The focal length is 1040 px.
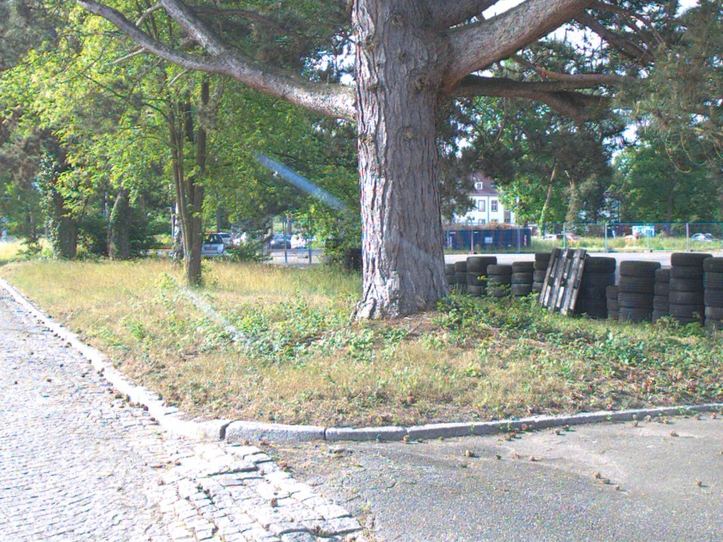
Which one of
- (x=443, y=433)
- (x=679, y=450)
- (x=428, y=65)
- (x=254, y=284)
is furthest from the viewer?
(x=254, y=284)

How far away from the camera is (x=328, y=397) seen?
8.34 m

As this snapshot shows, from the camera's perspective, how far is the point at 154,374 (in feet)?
34.1

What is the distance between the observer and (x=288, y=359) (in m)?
9.99

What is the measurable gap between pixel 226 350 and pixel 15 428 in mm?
2977

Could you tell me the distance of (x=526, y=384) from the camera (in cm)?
881

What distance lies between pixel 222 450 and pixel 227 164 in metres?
19.3

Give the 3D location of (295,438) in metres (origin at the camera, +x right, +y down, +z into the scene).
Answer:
(-0.48, 1.17, 7.70)

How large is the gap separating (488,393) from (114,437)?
300cm

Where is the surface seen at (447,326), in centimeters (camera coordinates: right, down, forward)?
(89, 55, 1088)

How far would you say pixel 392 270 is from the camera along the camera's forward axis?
11.6 m

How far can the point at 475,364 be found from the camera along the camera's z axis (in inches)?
364

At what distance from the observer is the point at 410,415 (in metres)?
7.99

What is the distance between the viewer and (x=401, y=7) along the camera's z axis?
1160cm

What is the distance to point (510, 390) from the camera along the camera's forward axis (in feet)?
28.5

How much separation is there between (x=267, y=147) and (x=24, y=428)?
58.1 ft

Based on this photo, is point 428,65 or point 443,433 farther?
point 428,65

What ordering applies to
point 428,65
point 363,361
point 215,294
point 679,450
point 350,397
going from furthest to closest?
point 215,294 > point 428,65 > point 363,361 > point 350,397 > point 679,450

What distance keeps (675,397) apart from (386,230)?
399 centimetres

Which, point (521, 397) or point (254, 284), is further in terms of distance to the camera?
point (254, 284)

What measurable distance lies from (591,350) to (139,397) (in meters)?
4.33

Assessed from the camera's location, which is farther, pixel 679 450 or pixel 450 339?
pixel 450 339

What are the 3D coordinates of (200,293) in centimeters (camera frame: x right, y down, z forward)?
(-299, 41, 1942)
